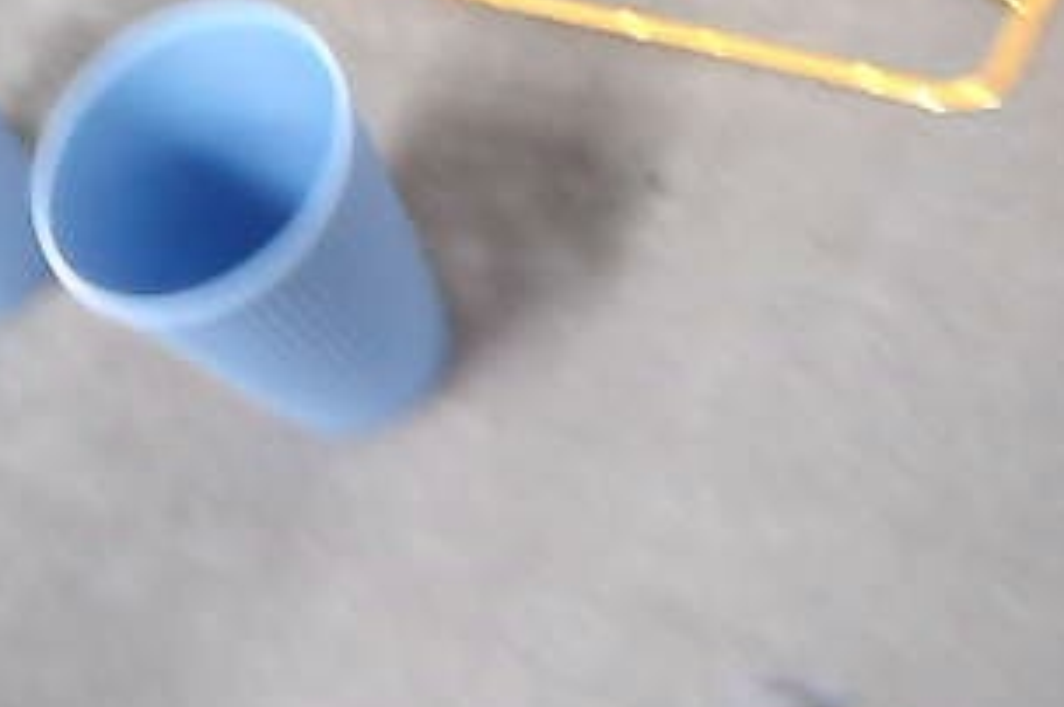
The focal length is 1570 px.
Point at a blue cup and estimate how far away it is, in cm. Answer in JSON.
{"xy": [211, 197], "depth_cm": 43.6}
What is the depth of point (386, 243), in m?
0.387
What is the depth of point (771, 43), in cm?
44.4
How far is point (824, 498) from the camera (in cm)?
38.9
